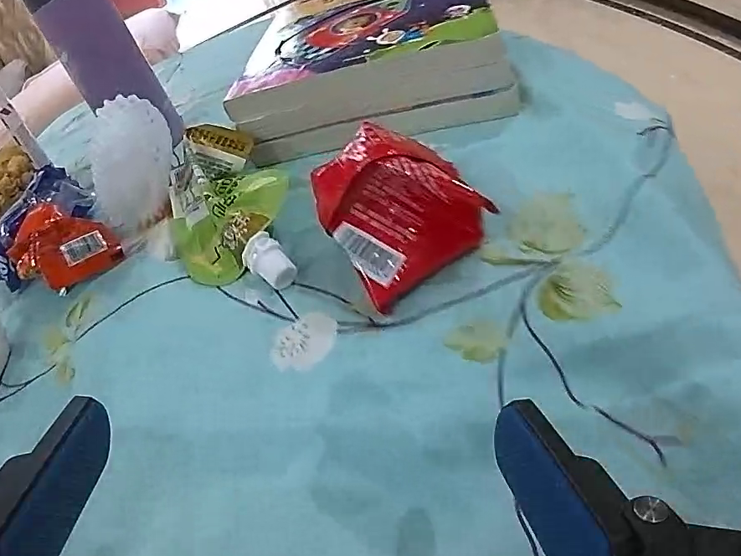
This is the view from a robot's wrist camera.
the red packet located at (396, 208) aperture needed - 5.6 cm
measured depth of the red packet located at (396, 208) - 19.9 cm
